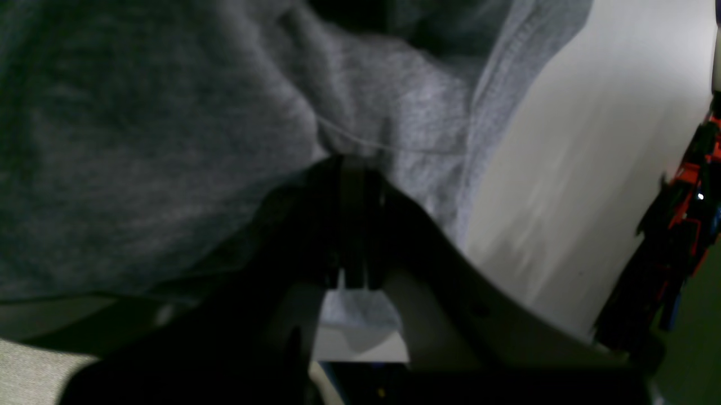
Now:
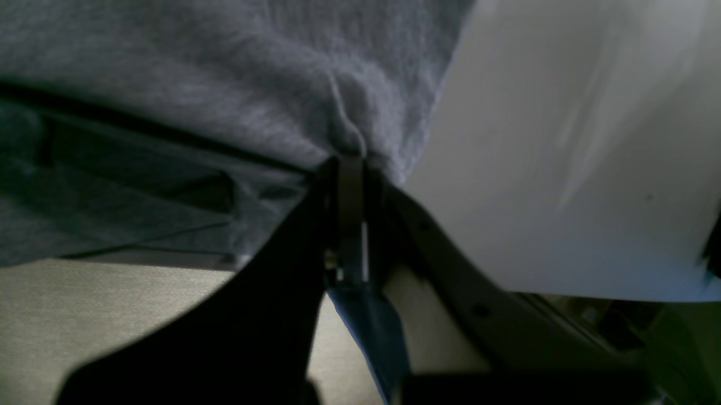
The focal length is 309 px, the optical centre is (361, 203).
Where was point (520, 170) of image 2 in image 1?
[529, 234]
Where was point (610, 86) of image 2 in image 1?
[595, 172]
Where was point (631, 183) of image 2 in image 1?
[577, 259]
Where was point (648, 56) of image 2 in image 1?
[618, 154]
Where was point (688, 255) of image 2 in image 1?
[584, 324]
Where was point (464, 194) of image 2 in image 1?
[487, 252]
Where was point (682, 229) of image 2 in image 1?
[588, 302]
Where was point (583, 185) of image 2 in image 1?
[555, 256]
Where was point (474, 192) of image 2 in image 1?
[495, 250]
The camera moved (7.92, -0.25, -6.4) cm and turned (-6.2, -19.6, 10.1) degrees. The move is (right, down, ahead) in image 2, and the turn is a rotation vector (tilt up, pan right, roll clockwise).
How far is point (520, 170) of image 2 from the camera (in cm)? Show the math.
Same point in image 1: (529, 234)
Lens distortion: small
Corrected for the turn = (529, 234) rotated by (6.2, 19.6, -10.1) degrees = (706, 154)
Disparity in x = 706 - 520 = 186 px
Pixels from centre = 706 - 361 = 345 px
Depth = (focal length * move right - pixels from centre * move ahead) / disparity = (309 * 7.92 - 345 * (-6.4)) / 186 = (2447.28 - (-2208)) / 186 = 4655.28 / 186 = 25.0 cm
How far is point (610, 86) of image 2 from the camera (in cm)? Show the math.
Same point in image 1: (595, 172)
Lens distortion: small
Corrected for the turn = (595, 172) rotated by (6.2, 19.6, -10.1) degrees = (826, 42)
Disparity in x = 826 - 610 = 216 px
Pixels from centre = 826 - 361 = 465 px
Depth = (focal length * move right - pixels from centre * move ahead) / disparity = (309 * 7.92 - 465 * (-6.4)) / 216 = (2447.28 - (-2976)) / 216 = 5423.28 / 216 = 25.1 cm
